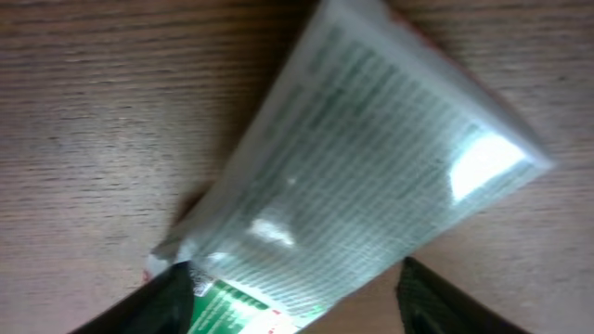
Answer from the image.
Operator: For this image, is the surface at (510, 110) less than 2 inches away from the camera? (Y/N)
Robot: N.
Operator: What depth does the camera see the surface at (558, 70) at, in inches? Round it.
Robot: ~3 inches.
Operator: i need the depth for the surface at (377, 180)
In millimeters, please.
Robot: ~66 millimeters.
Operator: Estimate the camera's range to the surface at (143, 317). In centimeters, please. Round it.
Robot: ~7 centimeters.
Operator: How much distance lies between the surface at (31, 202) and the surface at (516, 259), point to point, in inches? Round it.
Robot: ~7 inches.
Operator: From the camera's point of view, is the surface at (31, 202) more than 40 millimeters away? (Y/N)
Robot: Y.
